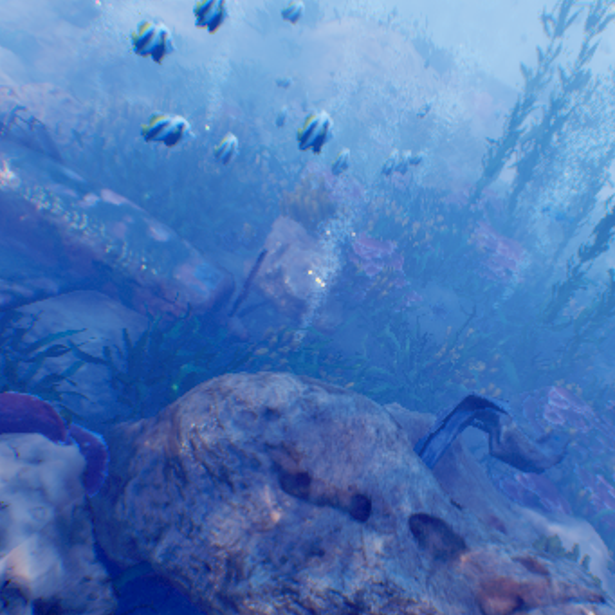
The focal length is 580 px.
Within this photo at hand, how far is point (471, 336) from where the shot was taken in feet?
39.9

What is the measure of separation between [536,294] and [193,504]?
34.5ft

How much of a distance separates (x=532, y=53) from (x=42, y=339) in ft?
143

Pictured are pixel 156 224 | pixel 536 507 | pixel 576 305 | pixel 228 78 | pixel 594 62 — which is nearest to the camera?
pixel 536 507

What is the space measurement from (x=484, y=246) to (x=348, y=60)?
1160cm

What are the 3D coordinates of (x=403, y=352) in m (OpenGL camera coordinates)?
(1.94, -0.92, -11.25)

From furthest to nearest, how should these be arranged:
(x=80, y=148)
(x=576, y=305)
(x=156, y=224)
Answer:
(x=576, y=305)
(x=80, y=148)
(x=156, y=224)

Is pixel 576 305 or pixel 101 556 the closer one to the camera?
pixel 101 556

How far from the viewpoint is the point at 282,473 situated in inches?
233

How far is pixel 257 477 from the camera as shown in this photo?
19.2 ft

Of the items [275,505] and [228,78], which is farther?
[228,78]

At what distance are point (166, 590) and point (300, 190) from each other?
770 cm

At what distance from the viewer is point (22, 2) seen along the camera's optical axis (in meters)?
17.6

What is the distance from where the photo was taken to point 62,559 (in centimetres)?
433

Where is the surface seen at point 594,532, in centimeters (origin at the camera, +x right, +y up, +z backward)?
(468, -369, -849)

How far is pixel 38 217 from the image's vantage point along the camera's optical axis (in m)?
9.65

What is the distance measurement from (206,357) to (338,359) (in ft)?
8.60

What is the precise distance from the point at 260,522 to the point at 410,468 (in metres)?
1.64

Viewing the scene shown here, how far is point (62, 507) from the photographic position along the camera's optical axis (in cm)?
457

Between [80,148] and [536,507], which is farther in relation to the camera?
[80,148]

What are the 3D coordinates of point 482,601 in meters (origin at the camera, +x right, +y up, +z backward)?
(1.58, -2.67, -4.81)

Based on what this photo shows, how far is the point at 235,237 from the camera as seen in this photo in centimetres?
1205

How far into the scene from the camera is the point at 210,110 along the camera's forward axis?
17.4m
